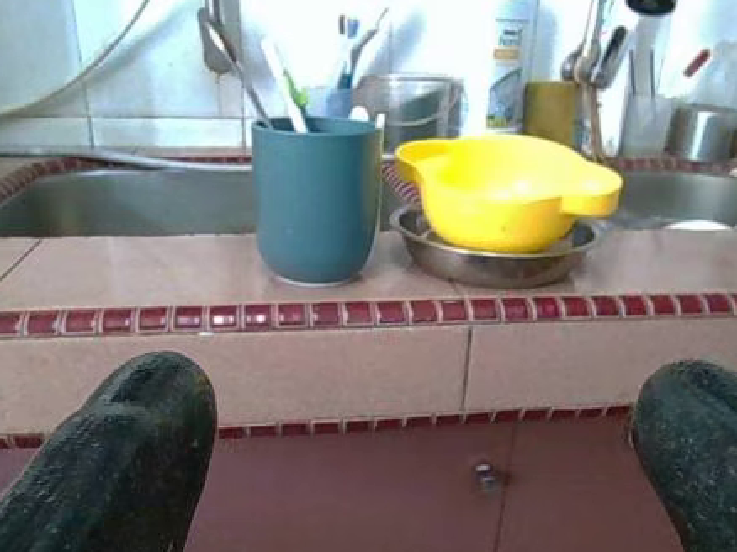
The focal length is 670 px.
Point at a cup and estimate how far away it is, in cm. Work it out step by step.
Location: (318, 199)
Opposite edges: (254, 199), (381, 199)
Apparent size = 381 - 254 = 127 px
True size ~ 7.6 cm
Depth = focal length * true size / apparent size = 670 * 7.6 / 127 = 40.1 cm
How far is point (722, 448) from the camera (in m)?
0.080
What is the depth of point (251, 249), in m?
0.490
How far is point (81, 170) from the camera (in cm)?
77.5
